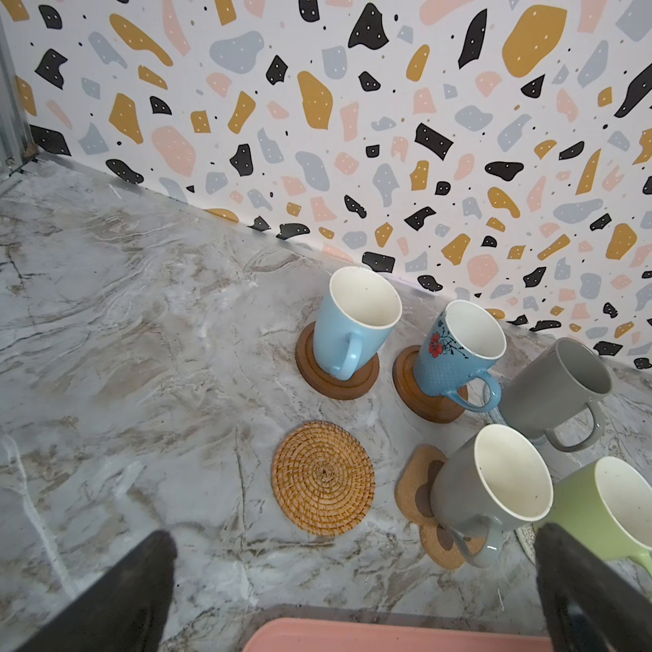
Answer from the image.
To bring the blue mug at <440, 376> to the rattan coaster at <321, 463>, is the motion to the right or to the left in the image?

Left

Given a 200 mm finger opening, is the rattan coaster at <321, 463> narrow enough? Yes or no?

Yes

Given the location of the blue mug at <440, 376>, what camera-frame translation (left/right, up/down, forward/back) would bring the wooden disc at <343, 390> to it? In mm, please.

Right: 115 mm, up: 14 mm, forward: 6 mm

